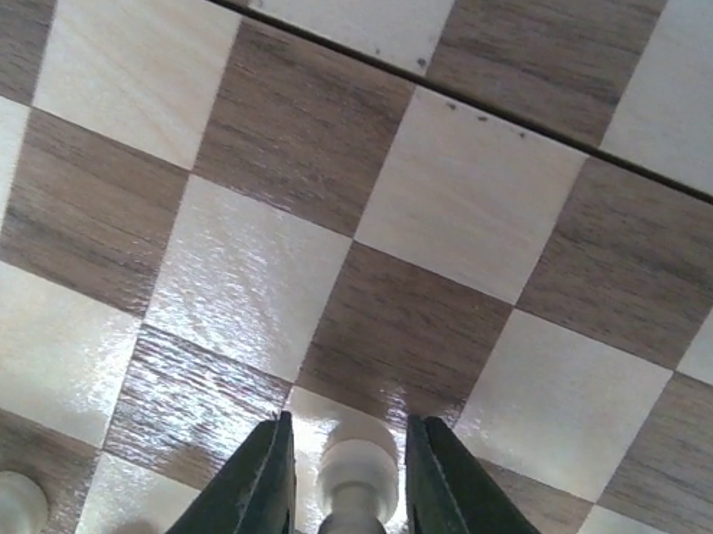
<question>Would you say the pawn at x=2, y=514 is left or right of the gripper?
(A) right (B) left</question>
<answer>(B) left</answer>
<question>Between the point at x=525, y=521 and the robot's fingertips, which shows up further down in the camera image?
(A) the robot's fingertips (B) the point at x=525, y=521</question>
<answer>(B) the point at x=525, y=521</answer>
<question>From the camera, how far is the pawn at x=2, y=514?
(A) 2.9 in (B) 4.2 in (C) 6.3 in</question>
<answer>(B) 4.2 in</answer>
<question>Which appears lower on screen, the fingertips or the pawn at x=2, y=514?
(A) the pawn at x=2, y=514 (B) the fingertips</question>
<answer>(A) the pawn at x=2, y=514</answer>
